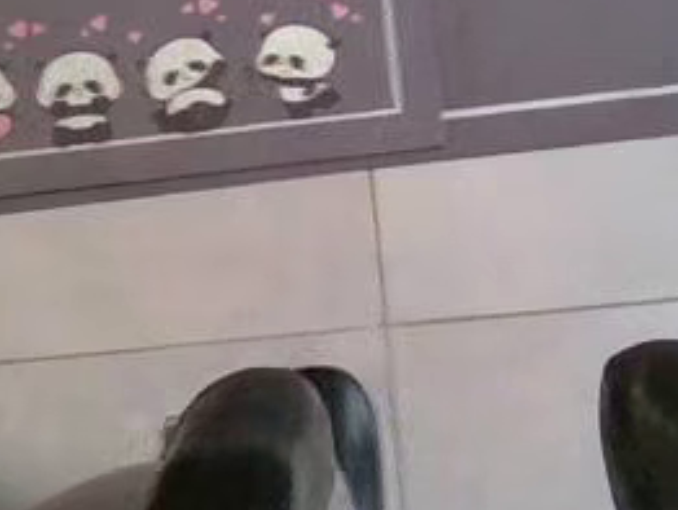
Question: Pixel (381,420) is how far from the camera, in m? A rough figure will do.
Answer: 0.62

Question: Does the gap between the lens and pixel (14,45) exceed 0.3 meters? Reply YES or NO.
Answer: YES

Question: What's the z-distance of pixel (236,309) from the camera, in m? A rough figure will do.
Answer: 0.63

Question: Distance of pixel (472,252) from the lens, in m? A rough figure will do.
Answer: 0.62

Question: Give me the direct distance from pixel (236,309) to pixel (102,415). Answer in m. A rough figure will do.
Answer: 0.11

Question: Judging from the image, how far is pixel (472,252) from pixel (128,252), in m? A rough figure will do.
Answer: 0.21

